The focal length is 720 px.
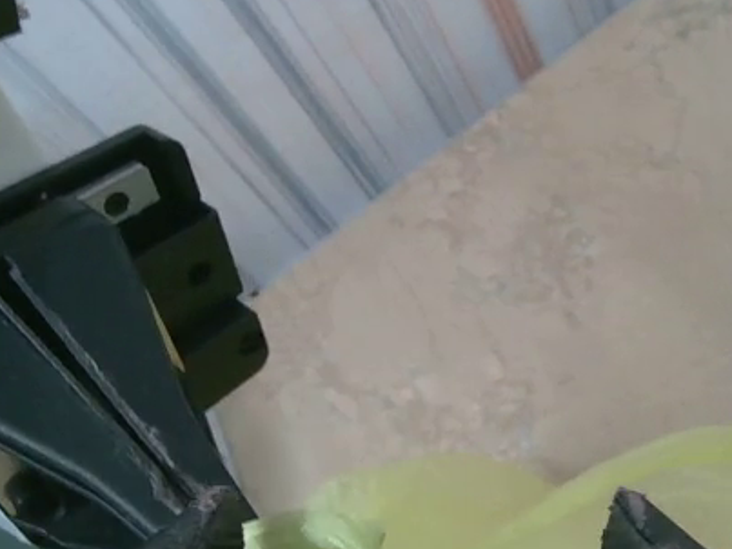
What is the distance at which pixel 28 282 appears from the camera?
0.433 feet

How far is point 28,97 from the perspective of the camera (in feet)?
2.147

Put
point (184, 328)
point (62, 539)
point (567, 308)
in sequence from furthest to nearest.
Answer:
1. point (567, 308)
2. point (184, 328)
3. point (62, 539)

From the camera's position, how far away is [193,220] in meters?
0.175

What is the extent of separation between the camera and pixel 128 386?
12.4 centimetres

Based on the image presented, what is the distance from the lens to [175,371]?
0.422ft

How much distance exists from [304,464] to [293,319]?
0.163m

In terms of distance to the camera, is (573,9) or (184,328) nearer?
(184,328)

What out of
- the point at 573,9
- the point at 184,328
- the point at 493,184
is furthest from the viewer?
the point at 573,9

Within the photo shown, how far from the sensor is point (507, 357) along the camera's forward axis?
54.9 cm

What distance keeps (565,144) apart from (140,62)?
39.9cm

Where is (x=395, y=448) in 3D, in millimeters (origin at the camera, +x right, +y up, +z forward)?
(23, -135, 554)

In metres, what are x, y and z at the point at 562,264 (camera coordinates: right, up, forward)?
(0.161, 0.008, 0.577)

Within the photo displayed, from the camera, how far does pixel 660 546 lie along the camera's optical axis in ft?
0.247

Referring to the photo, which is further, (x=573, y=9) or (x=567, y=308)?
(x=573, y=9)

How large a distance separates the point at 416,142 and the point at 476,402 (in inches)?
14.83

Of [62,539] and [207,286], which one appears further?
[207,286]

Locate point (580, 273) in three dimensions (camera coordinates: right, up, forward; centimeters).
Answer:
(17.2, 0.1, 56.2)

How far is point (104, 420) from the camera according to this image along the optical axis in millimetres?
120

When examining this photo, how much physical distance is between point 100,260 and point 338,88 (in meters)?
0.645

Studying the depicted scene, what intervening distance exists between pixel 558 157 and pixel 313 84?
26.3 cm

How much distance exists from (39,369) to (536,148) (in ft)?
2.002

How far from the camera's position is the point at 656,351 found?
48.8 centimetres
